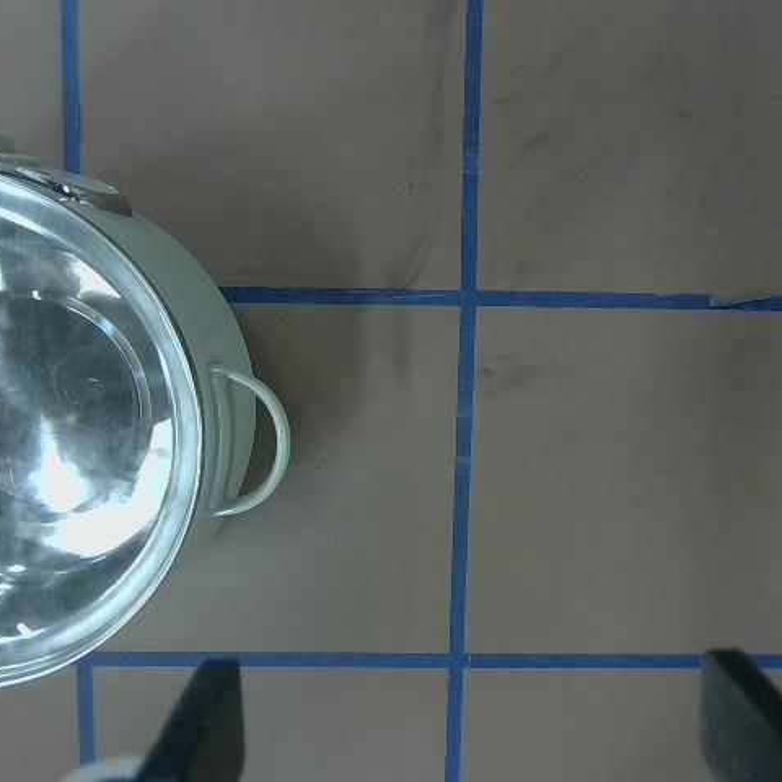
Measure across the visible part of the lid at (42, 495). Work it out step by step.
Actual size ≈ 22.6 cm
Edge pixels: (42, 184), (42, 672)
Apparent size = 672 - 184 = 488 px
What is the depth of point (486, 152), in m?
0.461
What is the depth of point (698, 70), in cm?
45.8
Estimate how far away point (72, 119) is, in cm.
45.3
